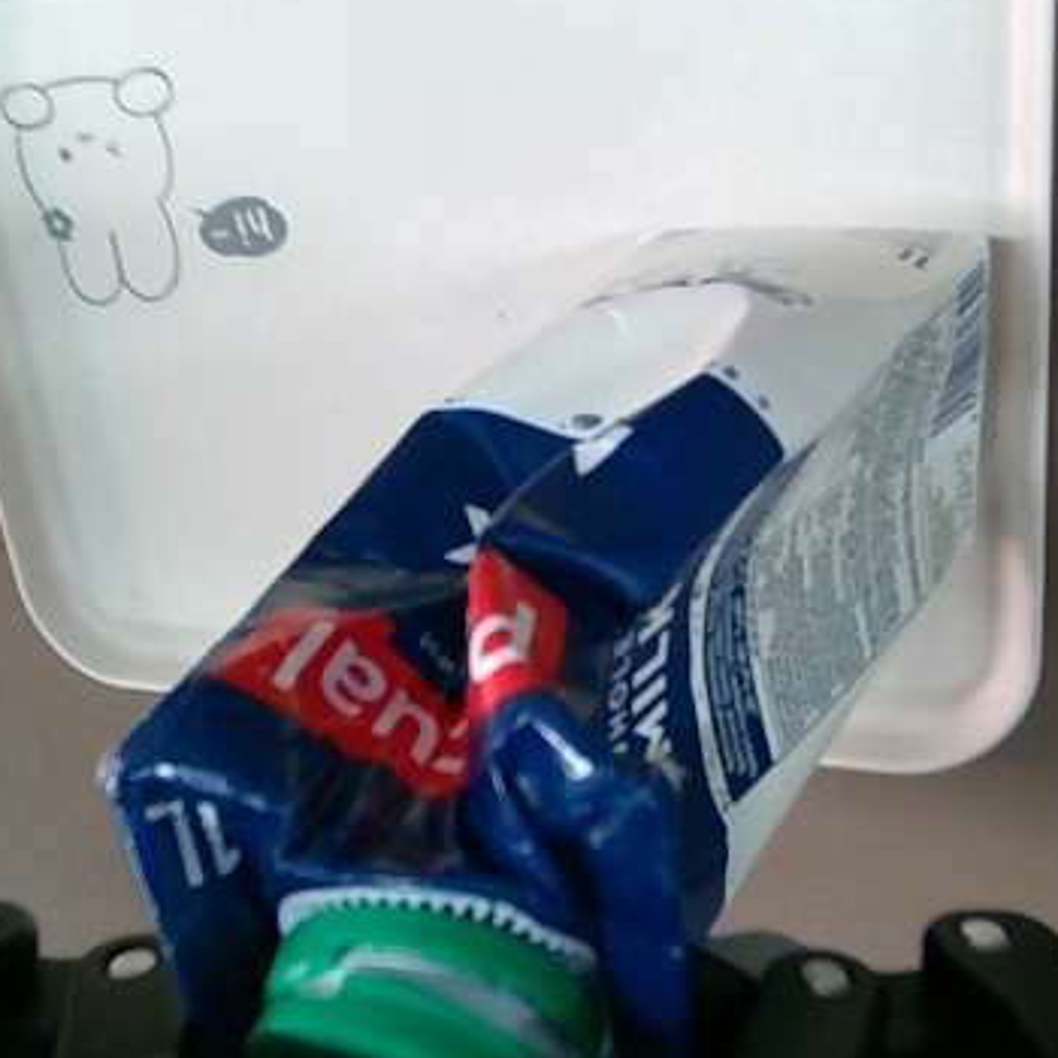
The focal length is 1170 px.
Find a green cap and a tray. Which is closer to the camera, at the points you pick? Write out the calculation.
Green cap: pixel (421, 1035), depth ≈ 8.5 cm
Tray: pixel (258, 158), depth ≈ 30.6 cm
Depths: 8.5 < 30.6
Closer: green cap
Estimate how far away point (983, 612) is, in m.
0.272
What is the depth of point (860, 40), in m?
0.246
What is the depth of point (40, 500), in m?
0.371
